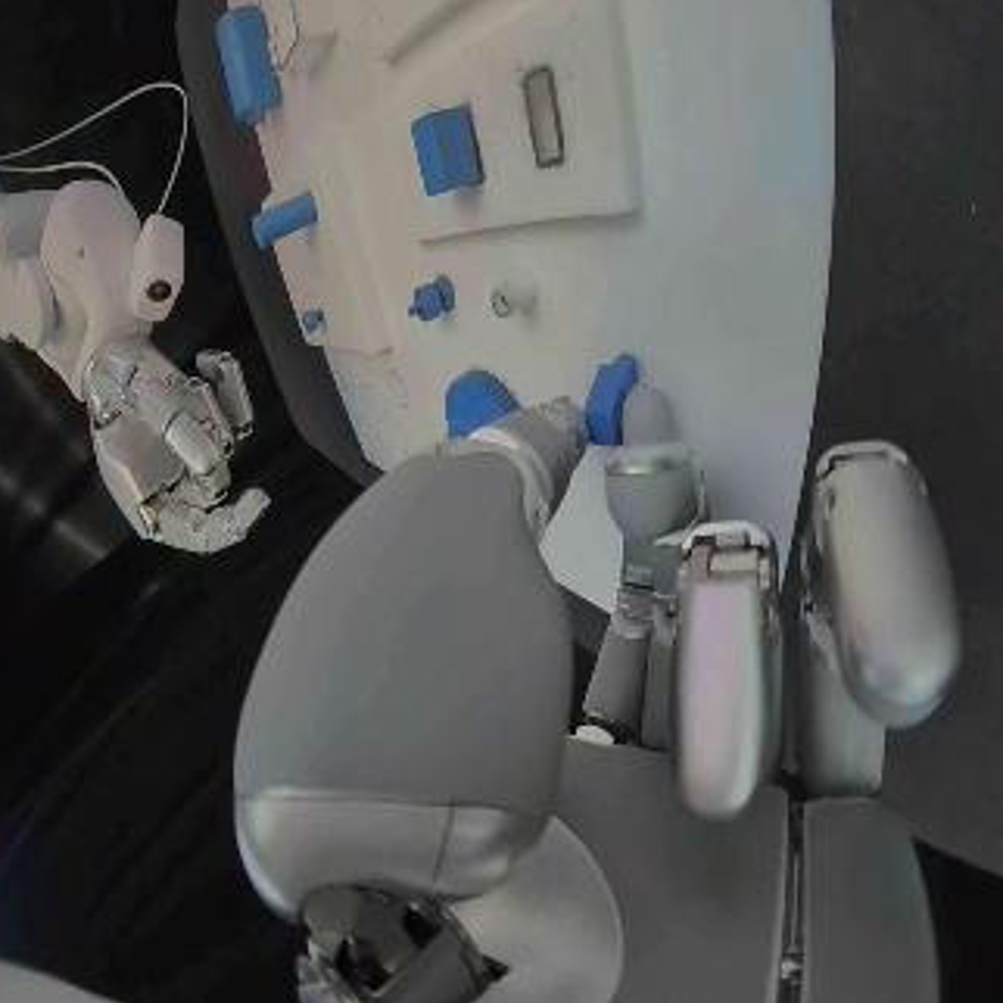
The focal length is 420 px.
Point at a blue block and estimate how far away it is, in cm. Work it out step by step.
Location: (446, 144)
Edge pixels: (439, 114), (455, 187)
Span in pixels = √((455 − 439)² + (187 − 114)²) = 75 px
Physical span ≈ 2.1 cm
Distance from the camera = focal length × physical span / span in pixels = 420 × 2.1 / 75 = 11.8 cm
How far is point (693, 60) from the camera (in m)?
0.08
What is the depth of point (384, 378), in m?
0.27
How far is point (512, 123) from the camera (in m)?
0.11
